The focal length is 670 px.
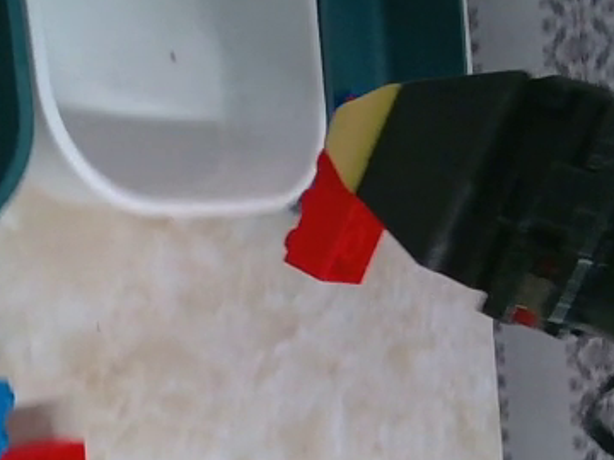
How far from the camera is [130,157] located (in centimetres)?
33.6

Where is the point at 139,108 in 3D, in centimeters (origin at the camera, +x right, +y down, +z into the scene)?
(-8.6, -6.2, 34.4)

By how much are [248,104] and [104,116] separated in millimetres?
85

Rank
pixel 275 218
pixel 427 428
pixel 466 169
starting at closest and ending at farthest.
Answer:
pixel 466 169 < pixel 275 218 < pixel 427 428

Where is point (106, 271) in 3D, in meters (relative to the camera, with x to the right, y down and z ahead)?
(-0.098, 0.020, 0.321)

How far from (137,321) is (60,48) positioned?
0.441 ft

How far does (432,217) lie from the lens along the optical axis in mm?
193

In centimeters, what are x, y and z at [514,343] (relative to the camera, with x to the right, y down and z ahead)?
(21.8, 12.0, 71.3)

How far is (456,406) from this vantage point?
57.5cm

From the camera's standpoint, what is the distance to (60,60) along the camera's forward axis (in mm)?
310

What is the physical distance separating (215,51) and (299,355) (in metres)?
0.189

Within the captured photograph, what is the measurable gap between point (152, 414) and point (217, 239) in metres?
0.105

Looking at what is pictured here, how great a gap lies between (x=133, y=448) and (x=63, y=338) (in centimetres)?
6.8

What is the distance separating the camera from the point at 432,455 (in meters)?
0.538

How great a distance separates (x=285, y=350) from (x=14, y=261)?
184 millimetres

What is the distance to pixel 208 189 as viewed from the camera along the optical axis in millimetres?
362

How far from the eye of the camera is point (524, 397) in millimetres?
706

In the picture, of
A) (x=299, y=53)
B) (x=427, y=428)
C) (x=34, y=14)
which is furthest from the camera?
(x=427, y=428)

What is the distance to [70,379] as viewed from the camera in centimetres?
29.9

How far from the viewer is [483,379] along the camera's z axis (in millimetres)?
617

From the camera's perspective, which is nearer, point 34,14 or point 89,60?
point 34,14

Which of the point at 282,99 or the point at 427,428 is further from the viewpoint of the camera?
the point at 427,428
